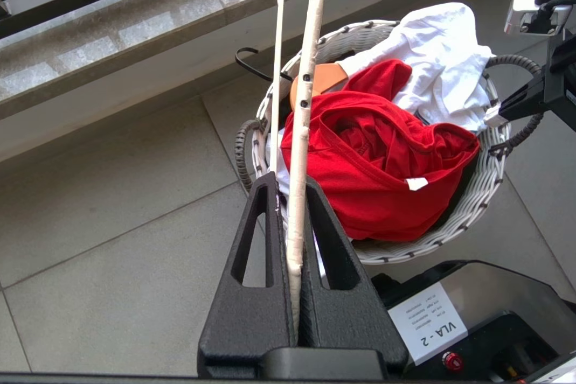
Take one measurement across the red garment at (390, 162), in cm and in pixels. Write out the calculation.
Actual size ≈ 23.1 cm
Opposite edges: (324, 94), (440, 215)
Size in the image = √((440 − 324)² + (215 − 94)²) = 168 px
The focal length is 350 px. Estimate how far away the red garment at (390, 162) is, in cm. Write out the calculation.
Distance from the camera = focal length × actual size / size in the image = 350 × 23.1 / 168 = 48.1 cm
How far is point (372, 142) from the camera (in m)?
0.446
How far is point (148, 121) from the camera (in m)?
0.884
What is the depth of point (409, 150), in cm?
42.9
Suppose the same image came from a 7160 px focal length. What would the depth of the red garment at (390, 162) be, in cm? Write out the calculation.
Distance from the camera = focal length × actual size / size in the image = 7160 × 23.1 / 168 = 984.5 cm
